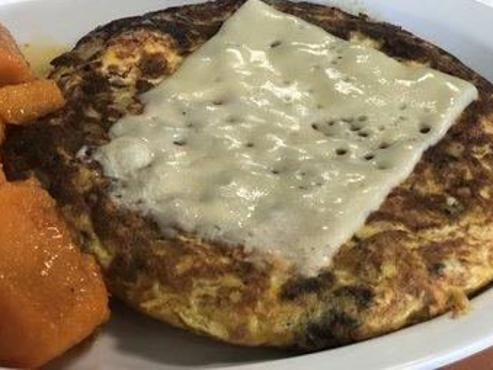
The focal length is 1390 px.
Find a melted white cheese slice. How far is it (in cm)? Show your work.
Location: (279, 136)
Opposite edges: (105, 171), (474, 98)
Apparent size = sqrt((474 - 105)^2 + (171 - 98)^2) = 376 px
Real size ≈ 10.9 cm
Distance = focal length * real size / apparent size = 1390 * 10.9 / 376 = 40.3 cm
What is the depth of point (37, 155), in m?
0.407
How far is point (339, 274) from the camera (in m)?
0.370
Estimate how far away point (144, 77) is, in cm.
43.0
